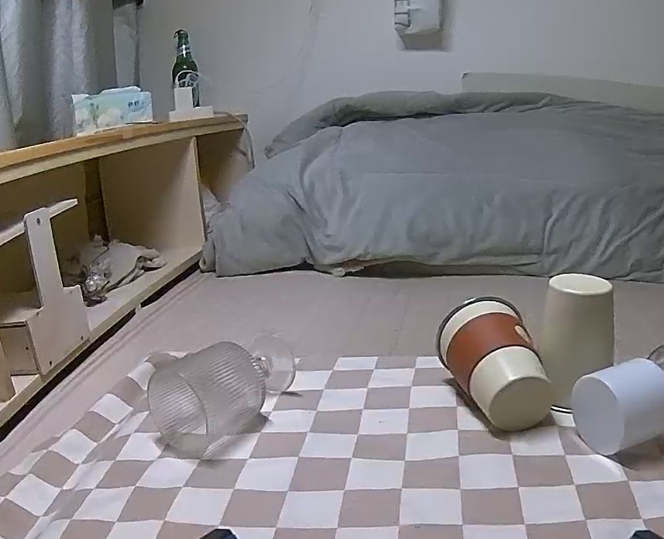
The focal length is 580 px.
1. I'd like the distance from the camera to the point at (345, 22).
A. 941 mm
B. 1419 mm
B
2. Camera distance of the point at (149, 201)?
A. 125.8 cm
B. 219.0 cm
A
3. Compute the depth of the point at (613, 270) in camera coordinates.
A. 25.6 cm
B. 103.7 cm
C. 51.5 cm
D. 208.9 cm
B
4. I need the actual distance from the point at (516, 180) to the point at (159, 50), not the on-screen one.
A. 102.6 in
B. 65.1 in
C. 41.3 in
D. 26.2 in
C
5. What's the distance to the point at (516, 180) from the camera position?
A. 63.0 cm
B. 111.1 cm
B
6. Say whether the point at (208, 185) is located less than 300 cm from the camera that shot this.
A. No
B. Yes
B
